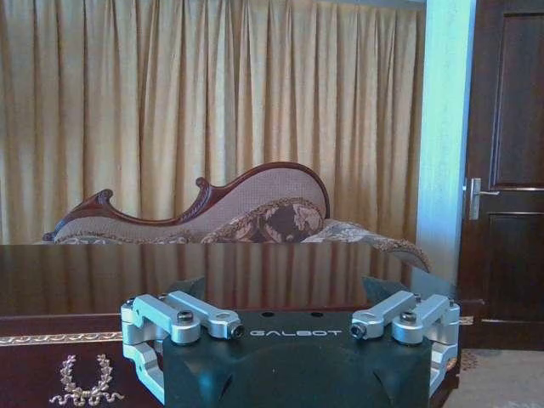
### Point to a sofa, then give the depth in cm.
(x=247, y=213), 187 centimetres

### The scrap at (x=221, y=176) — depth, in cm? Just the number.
Not visible.

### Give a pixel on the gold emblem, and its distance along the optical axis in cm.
(x=82, y=383), 45 centimetres

